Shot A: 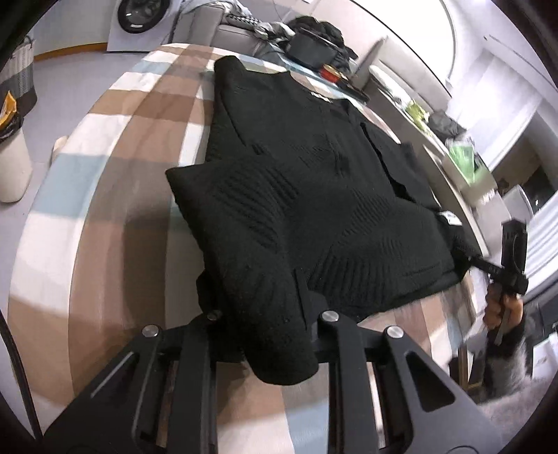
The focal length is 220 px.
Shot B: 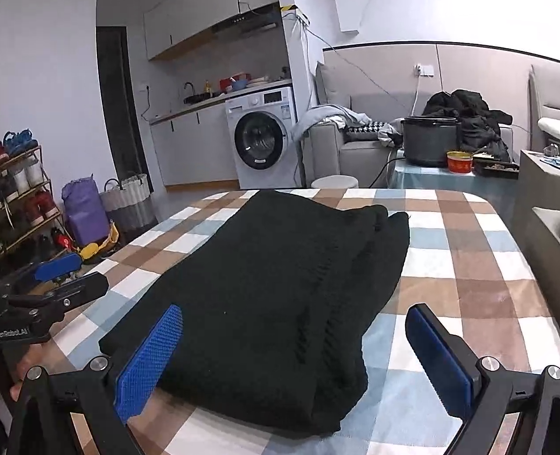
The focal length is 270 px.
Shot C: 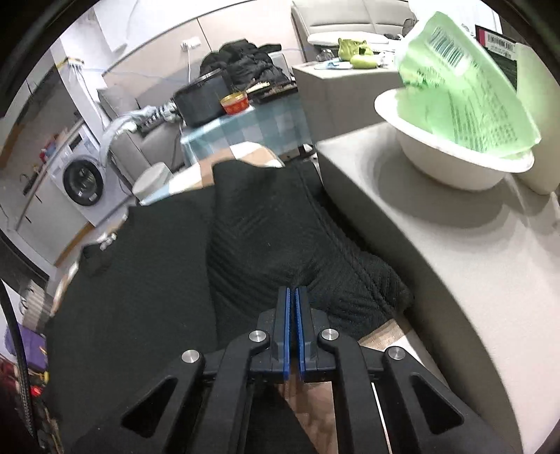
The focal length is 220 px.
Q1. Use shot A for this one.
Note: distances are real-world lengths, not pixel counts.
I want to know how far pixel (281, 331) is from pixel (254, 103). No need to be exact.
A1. 0.27 m

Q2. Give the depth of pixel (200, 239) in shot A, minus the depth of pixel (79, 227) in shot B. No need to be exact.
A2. -1.37 m

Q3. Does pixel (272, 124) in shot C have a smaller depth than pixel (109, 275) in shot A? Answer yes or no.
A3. no

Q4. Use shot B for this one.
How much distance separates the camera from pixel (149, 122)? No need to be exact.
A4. 3.19 m

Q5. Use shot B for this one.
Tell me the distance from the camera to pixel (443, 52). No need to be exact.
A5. 1.98 m

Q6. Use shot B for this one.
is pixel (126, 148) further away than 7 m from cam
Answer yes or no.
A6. no

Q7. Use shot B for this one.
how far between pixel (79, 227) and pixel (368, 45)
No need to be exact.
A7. 3.09 m

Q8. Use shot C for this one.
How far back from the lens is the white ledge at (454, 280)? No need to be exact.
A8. 0.09 m

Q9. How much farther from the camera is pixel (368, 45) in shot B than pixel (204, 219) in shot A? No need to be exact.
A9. 2.17 m

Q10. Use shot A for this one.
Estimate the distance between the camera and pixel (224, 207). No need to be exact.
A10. 0.10 m

